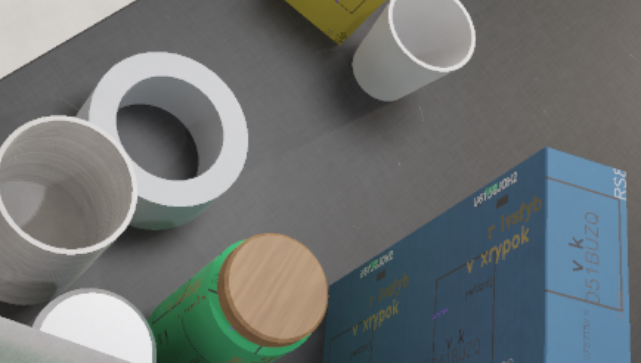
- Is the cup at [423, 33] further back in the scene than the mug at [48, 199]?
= yes
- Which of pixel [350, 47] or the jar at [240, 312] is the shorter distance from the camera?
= jar at [240, 312]
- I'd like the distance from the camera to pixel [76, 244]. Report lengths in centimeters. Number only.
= 84.2
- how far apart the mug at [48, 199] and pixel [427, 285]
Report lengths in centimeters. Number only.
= 25.7
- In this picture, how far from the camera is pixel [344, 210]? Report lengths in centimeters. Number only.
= 94.8
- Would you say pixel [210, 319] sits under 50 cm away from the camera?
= no
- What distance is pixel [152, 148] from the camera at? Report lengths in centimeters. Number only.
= 89.7
